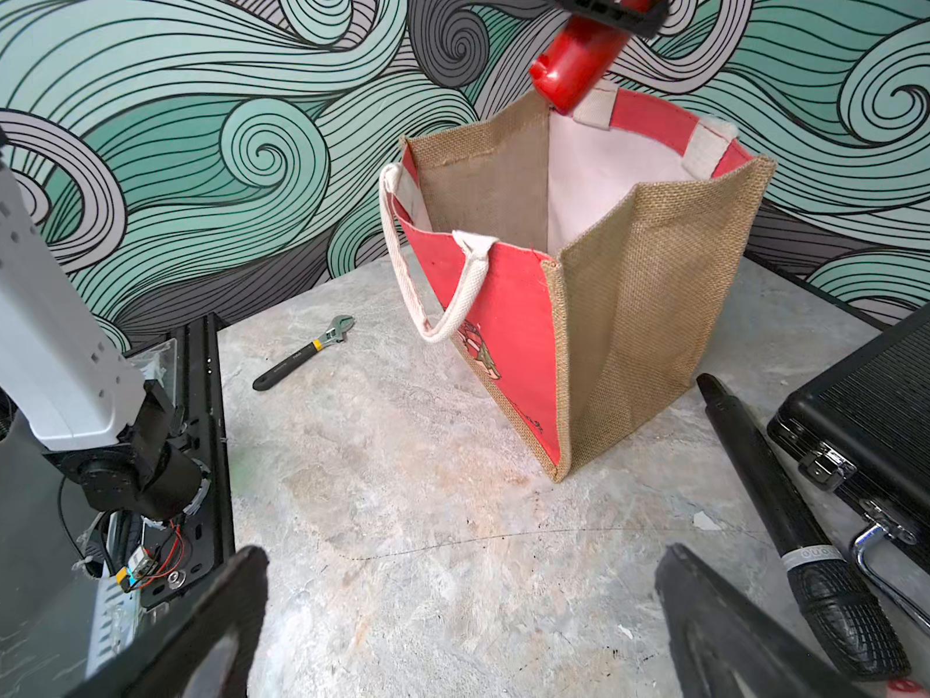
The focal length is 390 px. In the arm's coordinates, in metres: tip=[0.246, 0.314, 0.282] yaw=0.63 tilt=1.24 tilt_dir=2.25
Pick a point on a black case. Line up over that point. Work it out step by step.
Black case: pixel (890, 430)
Spot straight below the gripper: (502, 697)
Gap right in the picture: about 0.319 m
Gap up in the picture: about 0.145 m
Picture right, in the arm's axes = (cos(yaw), sin(yaw)) = (cos(0.63), sin(0.63)) = (0.808, 0.589)
Picture up, in the arm's axes = (-sin(yaw), cos(yaw)) = (-0.589, 0.808)
Move = gap right * picture right + gap up * picture up = 0.319 * (0.808, 0.589) + 0.145 * (-0.589, 0.808) = (0.172, 0.305) m
New position = tip + move = (0.246, 0.314) + (0.172, 0.305) = (0.418, 0.619) m
Distance to move = sqrt(0.172^2 + 0.305^2) = 0.350 m
Lined up before moving (within 0.02 m)? 0.350 >= 0.02, so no
